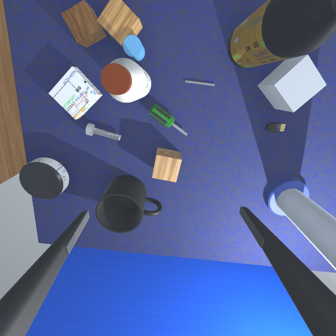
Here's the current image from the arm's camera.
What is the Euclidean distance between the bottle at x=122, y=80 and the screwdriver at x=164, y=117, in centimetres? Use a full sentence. Measured point to point, the bottle at x=122, y=80 and the screwdriver at x=164, y=117 are 15.4 centimetres apart.
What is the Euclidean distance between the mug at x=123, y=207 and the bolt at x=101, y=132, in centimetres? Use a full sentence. Measured point to point, the mug at x=123, y=207 and the bolt at x=101, y=132 are 18.0 centimetres apart.
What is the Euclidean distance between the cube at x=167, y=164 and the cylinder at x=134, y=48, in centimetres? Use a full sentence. Measured point to point, the cube at x=167, y=164 and the cylinder at x=134, y=48 are 19.1 centimetres apart.
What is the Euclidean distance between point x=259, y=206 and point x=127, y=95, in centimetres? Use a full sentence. Measured point to point, point x=259, y=206 and point x=127, y=95 are 38.6 centimetres apart.
